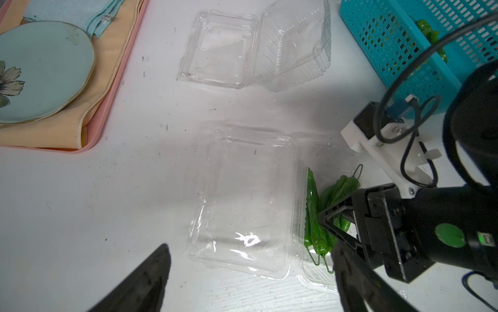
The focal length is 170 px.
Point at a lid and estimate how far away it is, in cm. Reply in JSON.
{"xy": [242, 224], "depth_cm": 26.3}
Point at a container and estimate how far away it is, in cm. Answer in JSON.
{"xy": [241, 52], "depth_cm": 35.7}
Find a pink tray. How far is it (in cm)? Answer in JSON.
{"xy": [96, 125], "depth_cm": 28.6}
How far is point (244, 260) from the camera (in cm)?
25.0
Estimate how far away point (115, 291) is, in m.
0.064
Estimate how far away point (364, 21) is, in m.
0.332
